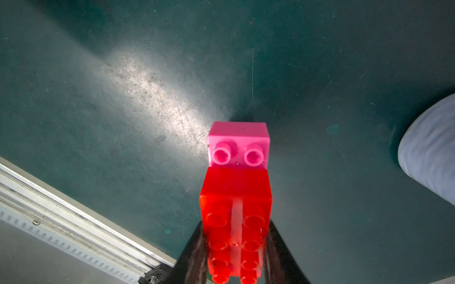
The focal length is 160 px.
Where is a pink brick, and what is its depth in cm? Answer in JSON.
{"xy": [237, 141], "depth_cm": 8.5}
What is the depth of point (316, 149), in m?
0.184
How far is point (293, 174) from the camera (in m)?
0.201
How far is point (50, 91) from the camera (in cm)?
17.6
